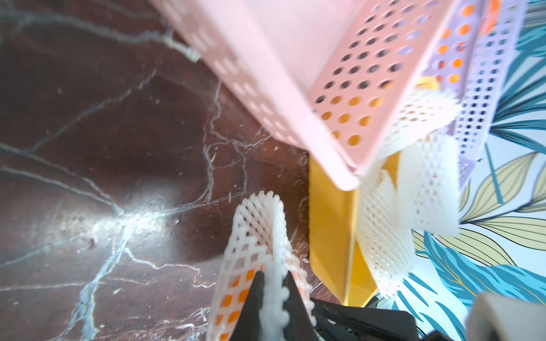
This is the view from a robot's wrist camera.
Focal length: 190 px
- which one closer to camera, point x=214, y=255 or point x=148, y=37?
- point x=148, y=37
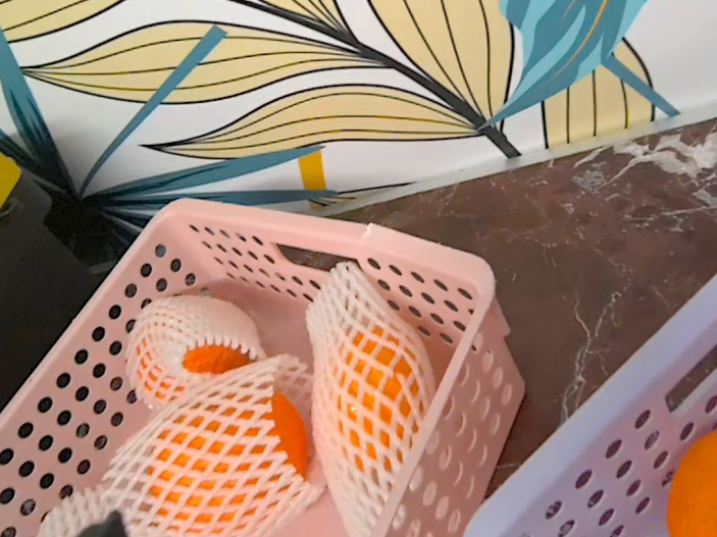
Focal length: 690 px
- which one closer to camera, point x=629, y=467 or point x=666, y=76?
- point x=629, y=467
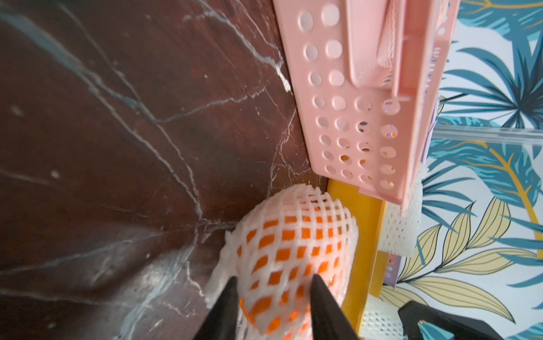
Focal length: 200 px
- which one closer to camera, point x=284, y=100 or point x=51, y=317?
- point x=51, y=317
